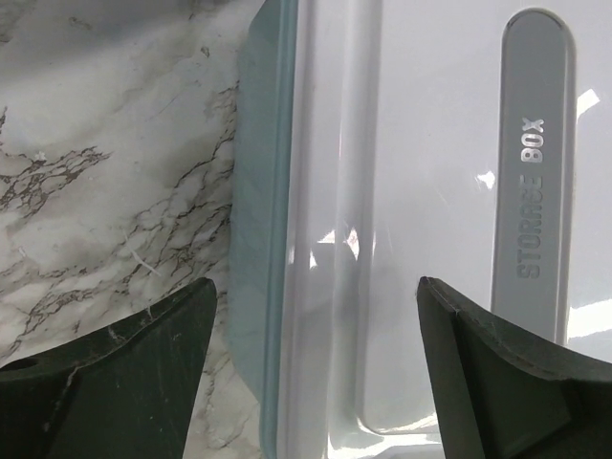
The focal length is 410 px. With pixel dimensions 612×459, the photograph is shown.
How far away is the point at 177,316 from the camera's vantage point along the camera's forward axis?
113 millimetres

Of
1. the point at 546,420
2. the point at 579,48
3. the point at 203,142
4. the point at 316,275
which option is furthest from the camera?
the point at 203,142

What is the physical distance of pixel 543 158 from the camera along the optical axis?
0.594ft

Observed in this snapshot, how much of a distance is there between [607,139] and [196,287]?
0.19 meters

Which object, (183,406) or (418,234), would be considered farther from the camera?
(418,234)

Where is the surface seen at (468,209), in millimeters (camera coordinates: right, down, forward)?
(71, -9, 176)

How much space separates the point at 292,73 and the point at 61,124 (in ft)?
0.59

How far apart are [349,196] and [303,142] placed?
0.092 feet

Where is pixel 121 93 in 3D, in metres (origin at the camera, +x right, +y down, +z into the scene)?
(-0.122, -0.091, 0.286)

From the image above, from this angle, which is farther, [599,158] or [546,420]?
[599,158]

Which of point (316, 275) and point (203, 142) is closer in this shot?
point (316, 275)

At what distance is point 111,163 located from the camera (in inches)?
11.19

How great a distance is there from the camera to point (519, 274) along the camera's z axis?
0.18 metres

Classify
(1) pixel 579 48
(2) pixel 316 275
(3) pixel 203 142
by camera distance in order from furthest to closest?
(3) pixel 203 142 → (1) pixel 579 48 → (2) pixel 316 275

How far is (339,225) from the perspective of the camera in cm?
16.5

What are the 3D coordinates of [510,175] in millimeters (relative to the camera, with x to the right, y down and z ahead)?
(92, -24, 179)

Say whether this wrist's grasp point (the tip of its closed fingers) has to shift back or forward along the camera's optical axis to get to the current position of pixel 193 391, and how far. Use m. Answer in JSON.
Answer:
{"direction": "back", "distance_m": 0.021}

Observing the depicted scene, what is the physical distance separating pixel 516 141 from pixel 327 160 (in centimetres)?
8.9

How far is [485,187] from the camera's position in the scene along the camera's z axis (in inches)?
6.98

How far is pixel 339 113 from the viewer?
0.538 feet

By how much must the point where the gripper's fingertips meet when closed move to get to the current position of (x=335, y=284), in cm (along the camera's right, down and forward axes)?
(0.7, 0.1, 1.5)

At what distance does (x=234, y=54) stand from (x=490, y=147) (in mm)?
221

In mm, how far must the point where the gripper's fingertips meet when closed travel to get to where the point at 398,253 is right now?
41

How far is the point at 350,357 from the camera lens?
16.8cm

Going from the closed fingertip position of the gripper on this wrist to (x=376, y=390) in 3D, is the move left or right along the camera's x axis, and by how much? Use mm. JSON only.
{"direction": "right", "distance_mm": 25}

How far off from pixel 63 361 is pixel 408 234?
5.10 inches

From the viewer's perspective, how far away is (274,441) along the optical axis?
16.9 cm
